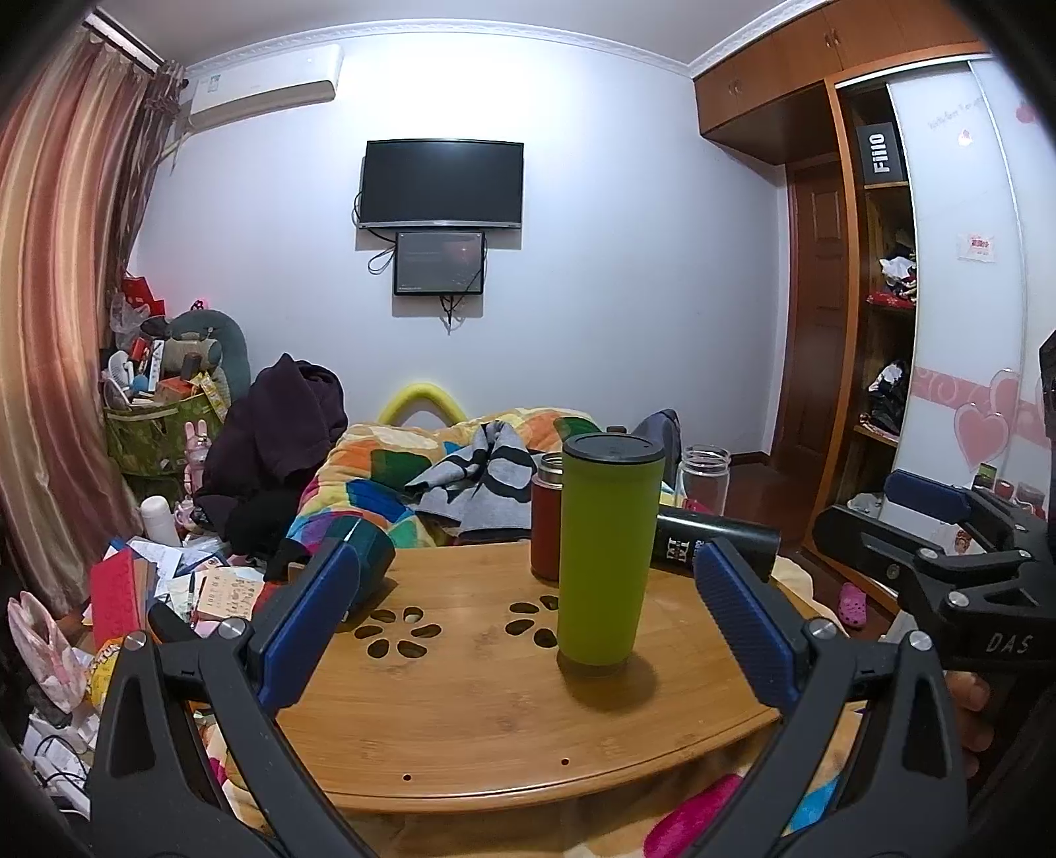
From this photo, how wide is the tall green cup in millimetres? Answer in JSON. Answer: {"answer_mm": 59}
At what distance from the camera does the tall green cup appear in millimetres? Answer in JSON. Answer: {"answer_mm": 228}
